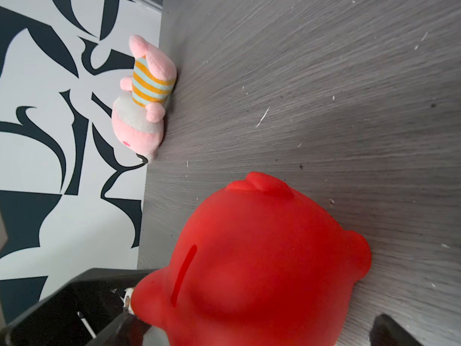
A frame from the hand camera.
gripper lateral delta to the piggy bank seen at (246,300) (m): left: 0.01
